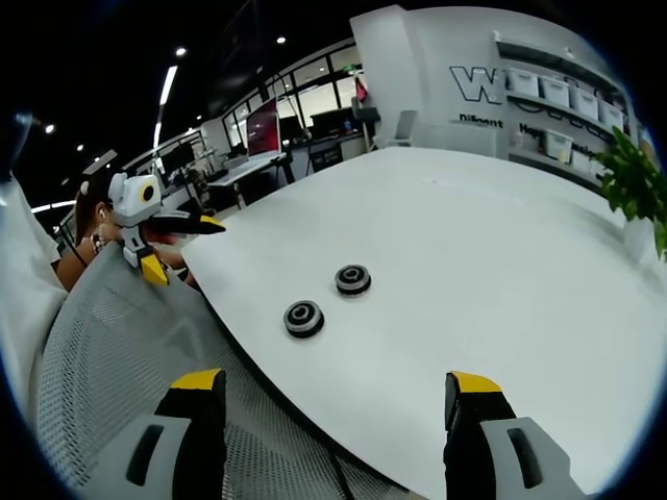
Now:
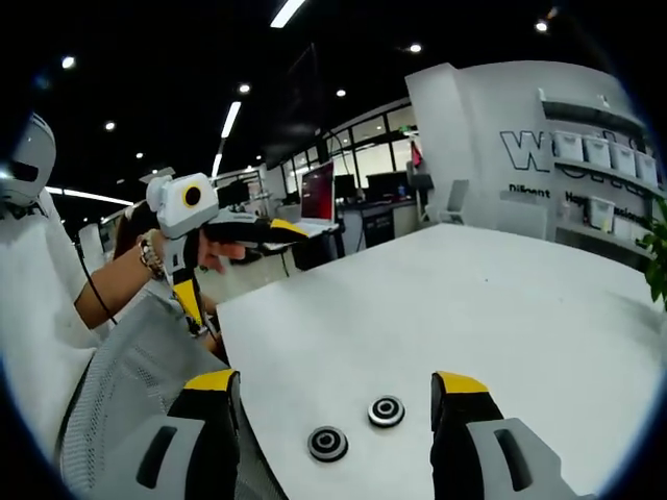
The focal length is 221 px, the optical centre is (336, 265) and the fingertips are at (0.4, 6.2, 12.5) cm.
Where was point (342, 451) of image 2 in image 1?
[318, 321]
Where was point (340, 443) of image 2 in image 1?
[314, 313]
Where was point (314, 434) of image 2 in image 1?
[289, 311]
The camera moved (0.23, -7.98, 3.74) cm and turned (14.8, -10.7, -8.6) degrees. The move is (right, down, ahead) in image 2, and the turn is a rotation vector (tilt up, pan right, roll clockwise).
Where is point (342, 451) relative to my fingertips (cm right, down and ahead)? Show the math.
Same point in image 1: (318, 321)
Lens distortion: too large to triangulate
Depth by eye ≈ 17.0 cm
Right of the camera ≈ 0.7 cm
Down from the camera ≈ 19.4 cm
Offset = (right, down, depth) - fingertips = (0.7, 19.4, 17.0) - (0.4, 6.2, 12.5) = (0.3, 13.2, 4.5) cm
Is that point where the fingertips would close? no
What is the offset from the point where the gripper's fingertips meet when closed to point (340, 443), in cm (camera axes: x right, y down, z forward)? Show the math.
Same point in image 1: (314, 313)
Lens distortion: too large to triangulate
Depth by eye ≈ 17.8 cm
Right of the camera ≈ 0.4 cm
Down from the camera ≈ 18.8 cm
Offset = (right, down, depth) - fingertips = (0.4, 18.8, 17.8) - (0.4, 6.2, 12.5) = (0.0, 12.6, 5.3) cm
Is that point where the fingertips would close? no
